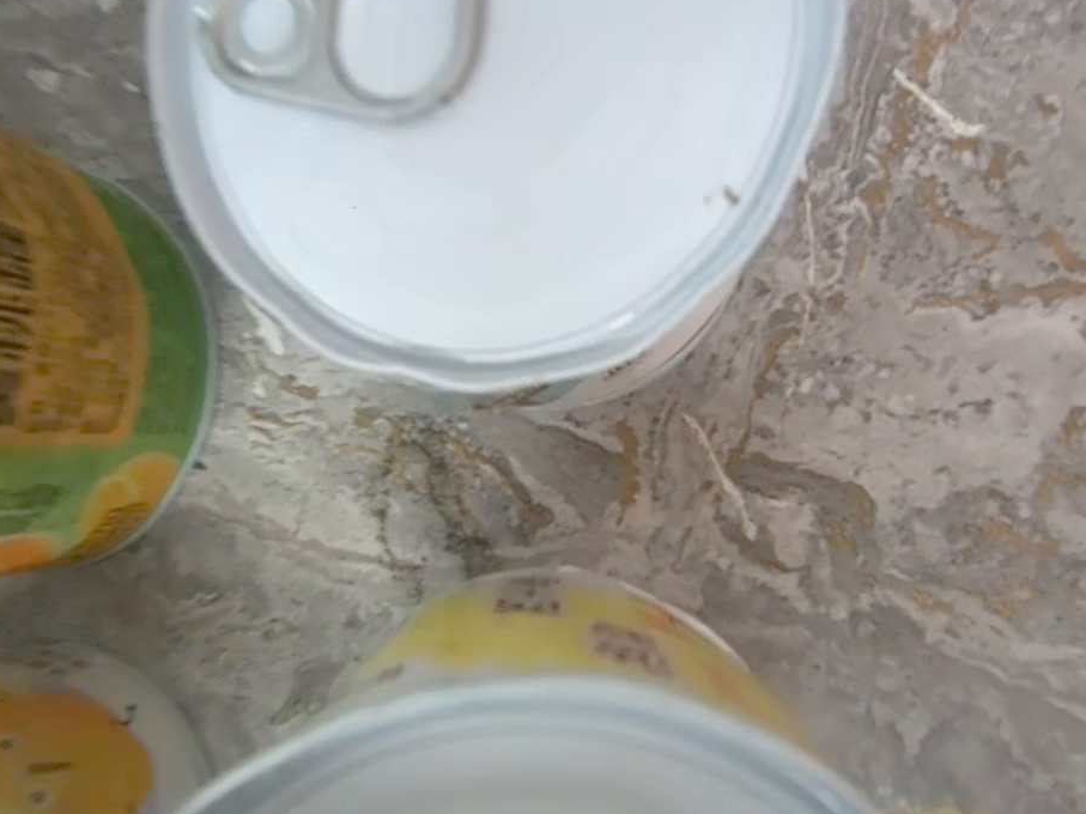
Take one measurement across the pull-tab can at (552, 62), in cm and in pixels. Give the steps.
True span ≈ 7.6 cm
Edge pixels: (145, 62), (843, 62)
Span in the image = 843 − 145 = 698 px
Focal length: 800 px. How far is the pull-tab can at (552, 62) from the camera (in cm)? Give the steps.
Depth = focal length × true span / span in the image = 800 × 7.6 / 698 = 8.7 cm
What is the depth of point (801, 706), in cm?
13.6
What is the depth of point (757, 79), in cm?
8.1
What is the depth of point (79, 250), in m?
0.118
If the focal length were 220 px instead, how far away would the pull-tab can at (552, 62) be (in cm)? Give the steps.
Depth = focal length × true span / span in the image = 220 × 7.6 / 698 = 2.4 cm
